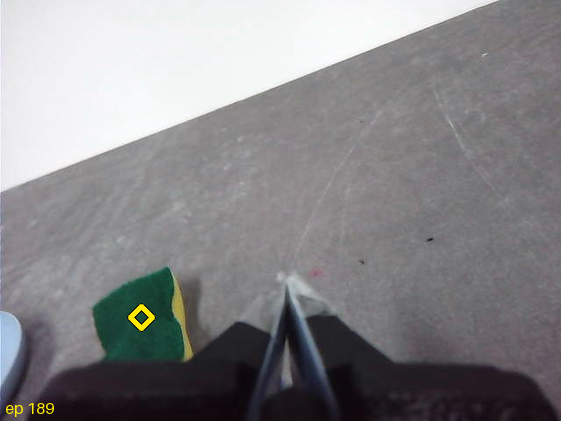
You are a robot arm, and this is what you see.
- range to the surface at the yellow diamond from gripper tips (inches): 8
